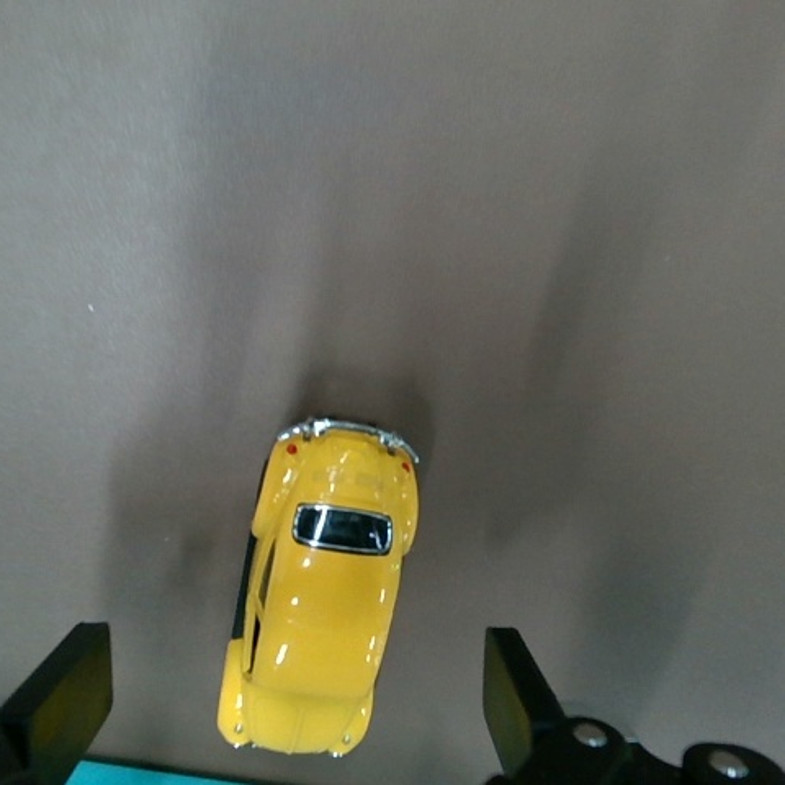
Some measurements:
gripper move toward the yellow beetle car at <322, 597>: 0.6 centimeters right / 1.0 centimeters up / 0.4 centimeters forward
